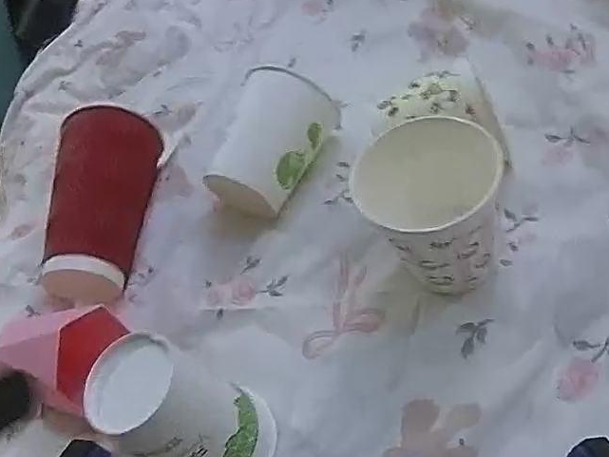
What's the grasp width for the white cup located at (428,180) in millimeters? Format: JSON
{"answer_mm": 66}
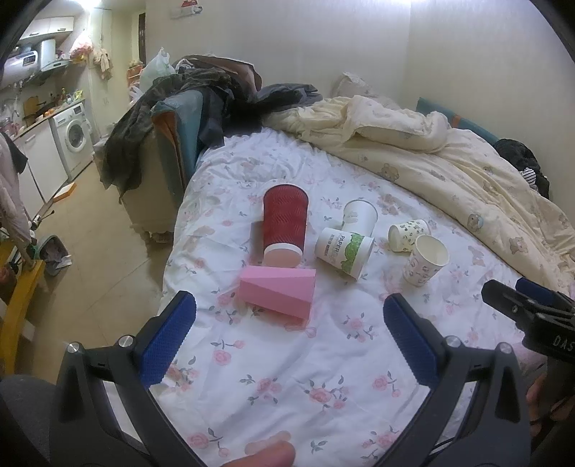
What's the grasp width for the red ribbed cup in millimeters? Format: JSON
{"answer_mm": 72}
